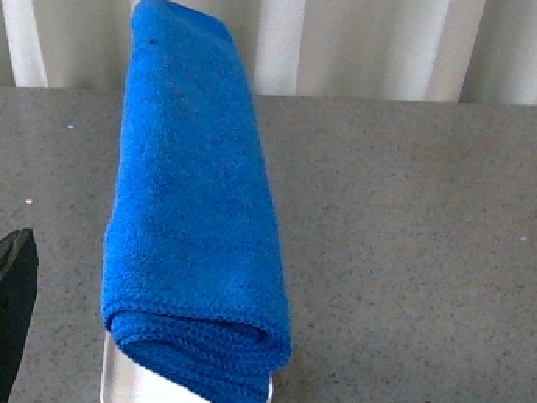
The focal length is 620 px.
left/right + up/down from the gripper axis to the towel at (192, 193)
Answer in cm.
Left: 2.8 cm, then down: 13.8 cm.
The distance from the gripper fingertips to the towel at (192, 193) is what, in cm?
25.0 cm.
